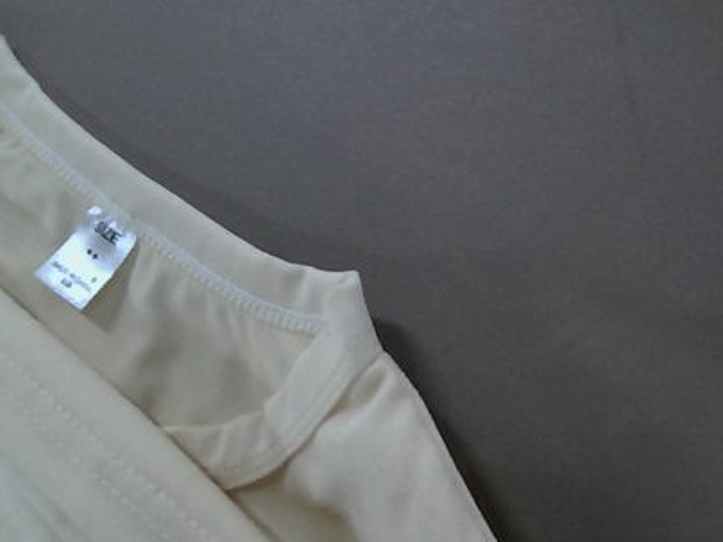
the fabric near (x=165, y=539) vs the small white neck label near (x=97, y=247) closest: the fabric
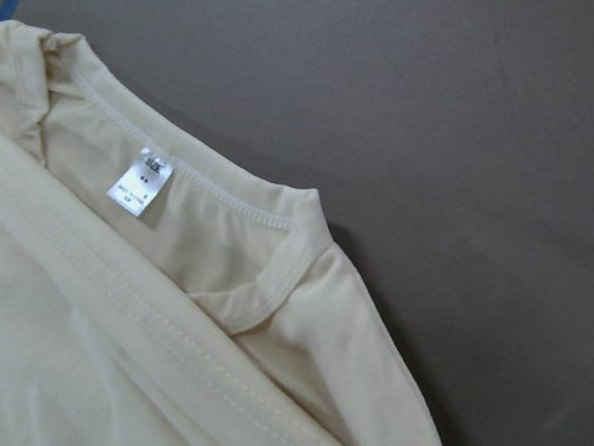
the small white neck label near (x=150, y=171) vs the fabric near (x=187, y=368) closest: the fabric
